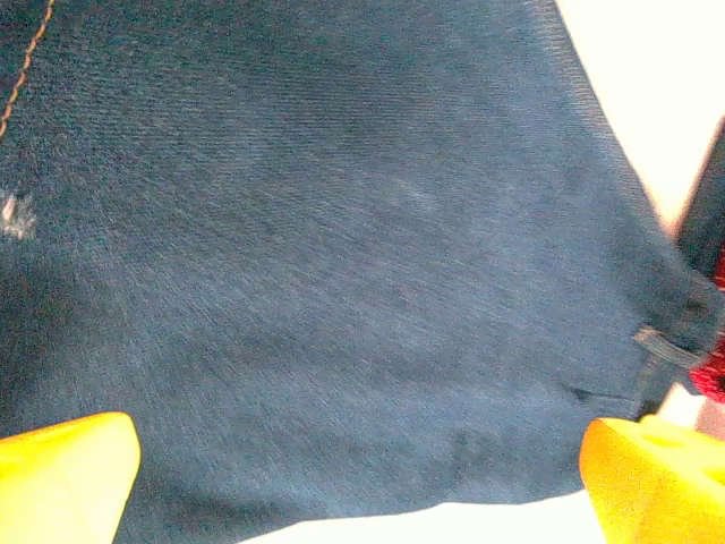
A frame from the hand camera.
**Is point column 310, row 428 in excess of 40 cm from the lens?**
No

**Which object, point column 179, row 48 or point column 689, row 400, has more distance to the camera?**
Point column 689, row 400

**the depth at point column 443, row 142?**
18.8 cm

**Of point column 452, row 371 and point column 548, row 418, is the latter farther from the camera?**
Yes

